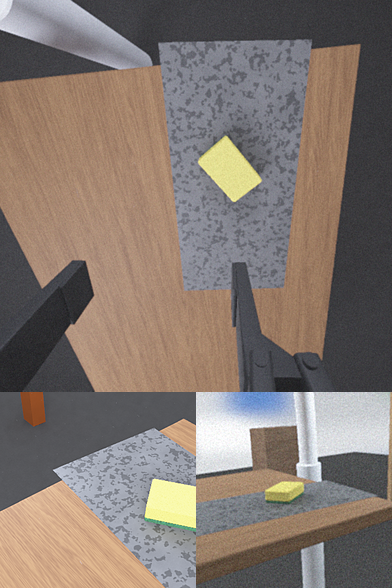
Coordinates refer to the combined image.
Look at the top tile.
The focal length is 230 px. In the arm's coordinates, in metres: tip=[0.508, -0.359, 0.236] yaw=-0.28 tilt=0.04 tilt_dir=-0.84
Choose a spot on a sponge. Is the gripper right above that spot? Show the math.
Sponge: at (230, 169)
Where the gripper would land: (198, 157)
Error right in the picture ~ 0.053 m
Error up in the picture ~ -0.013 m
Picture right, in the arm's axes = (cos(yaw), sin(yaw)) = (cos(-0.28), sin(-0.28)) = (0.961, -0.276)
Picture up, in the arm's axes = (-sin(yaw), cos(yaw)) = (0.276, 0.961)
Move = error right * picture right + error up * picture up = 0.053 * (0.961, -0.276) + (-0.013) * (0.276, 0.961) = (0.047, -0.027) m
Target = tip + move = (0.508, -0.359) + (0.047, -0.027) = (0.555, -0.386) m
Distance to move = sqrt(0.047**2 + (-0.027)**2) = 0.054 m
Lined up (within 0.02 m)? 0.054 >= 0.02, so no
